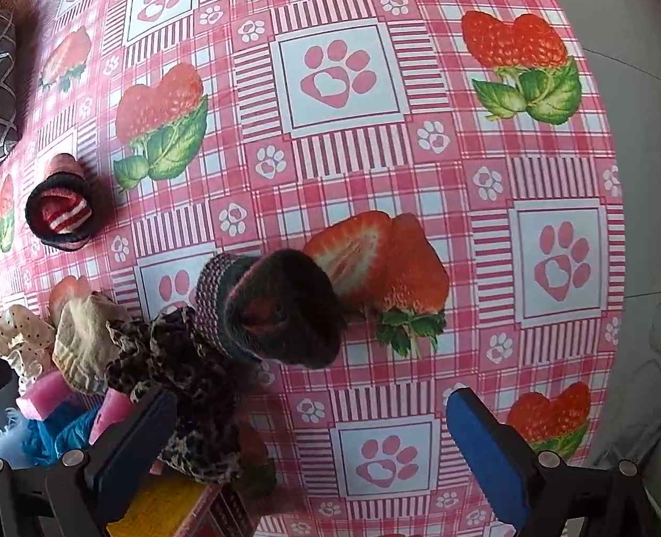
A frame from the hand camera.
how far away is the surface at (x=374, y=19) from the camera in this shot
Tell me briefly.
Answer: About 15.9 centimetres.
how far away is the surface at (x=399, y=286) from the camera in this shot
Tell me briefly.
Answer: About 17.9 centimetres.
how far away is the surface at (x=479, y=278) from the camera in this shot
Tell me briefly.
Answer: About 17.3 centimetres.
